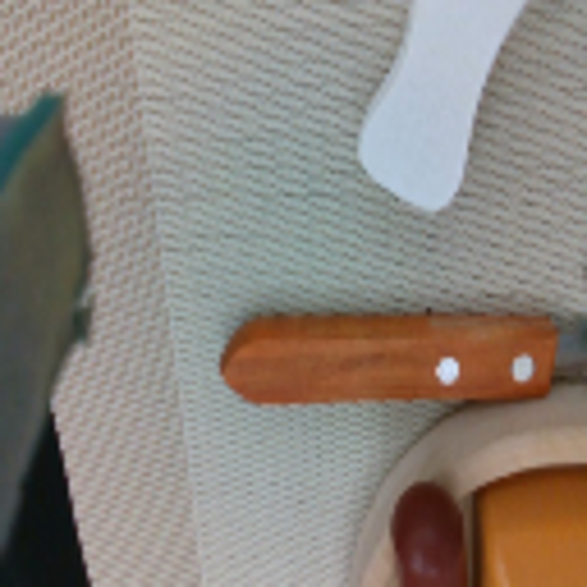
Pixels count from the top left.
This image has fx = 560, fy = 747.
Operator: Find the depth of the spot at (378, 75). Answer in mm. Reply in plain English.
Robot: Estimated at 168 millimeters.
